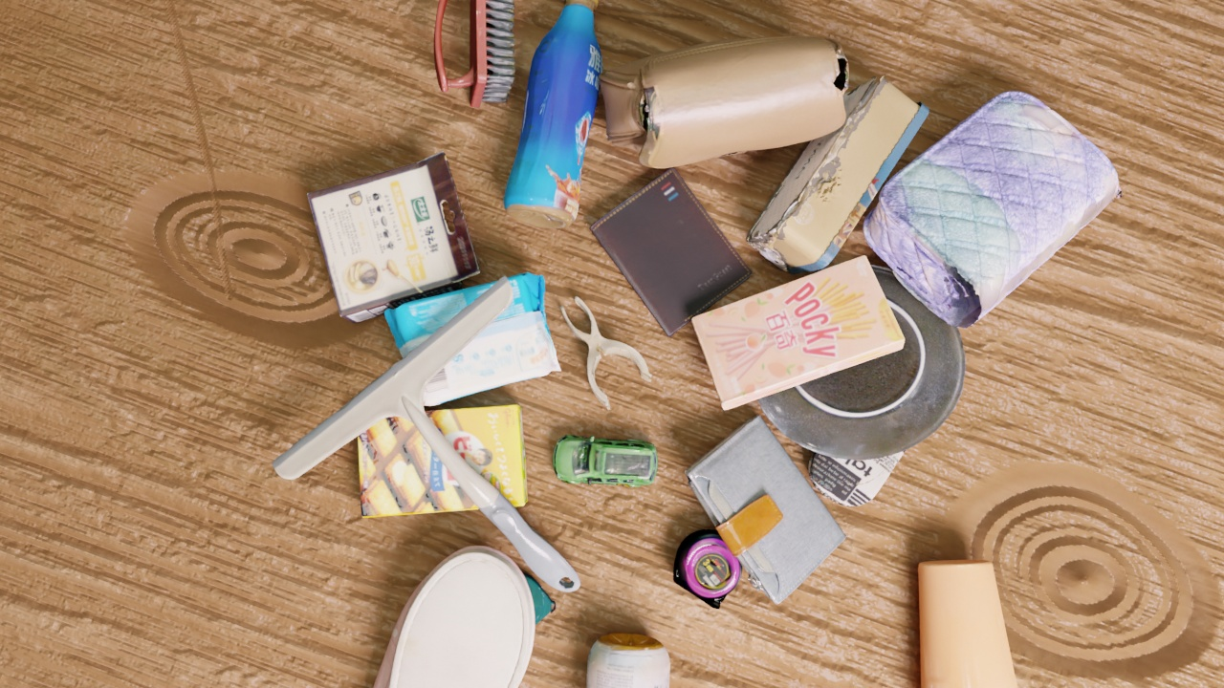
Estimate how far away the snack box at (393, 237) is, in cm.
76.0
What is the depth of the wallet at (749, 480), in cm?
73.3
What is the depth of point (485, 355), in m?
0.716
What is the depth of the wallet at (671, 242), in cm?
78.3
